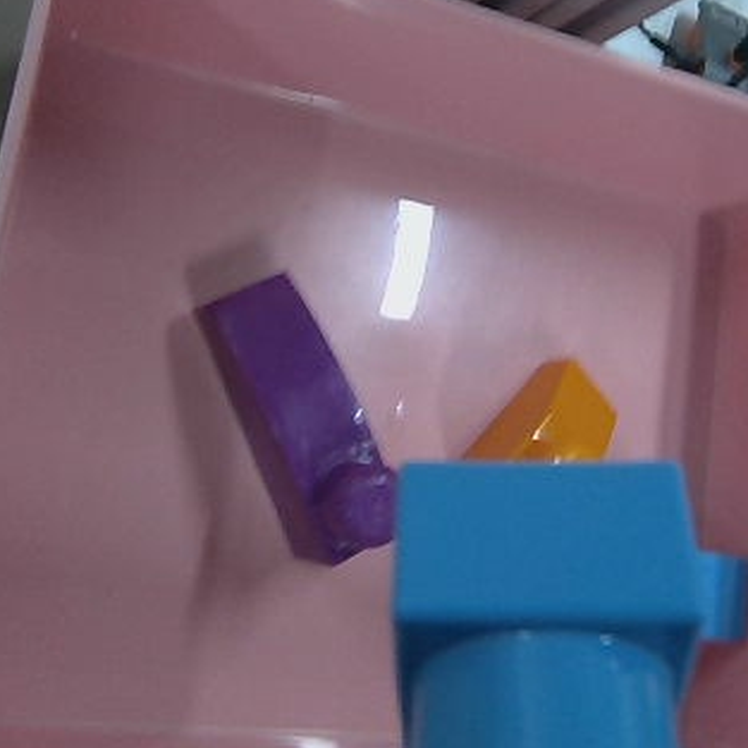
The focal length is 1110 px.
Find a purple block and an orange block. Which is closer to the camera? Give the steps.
Purple block: pixel (328, 476), depth ~ 35.9 cm
Orange block: pixel (560, 419), depth ~ 41.9 cm
Depths: 35.9 < 41.9
Closer to the camera: purple block
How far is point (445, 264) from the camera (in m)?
0.441
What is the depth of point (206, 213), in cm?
40.2
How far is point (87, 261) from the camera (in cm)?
38.0
